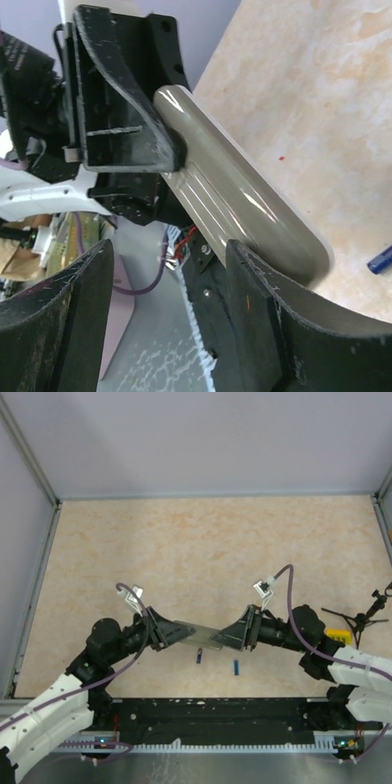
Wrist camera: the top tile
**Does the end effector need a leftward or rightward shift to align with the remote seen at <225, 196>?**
Relative to my fingers, the remote seen at <225, 196> is on my right.

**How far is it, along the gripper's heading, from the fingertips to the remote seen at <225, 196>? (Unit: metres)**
Projected onto the approach axis, the distance from the fingertips to the remote seen at <225, 196> comes to 0.02 metres.

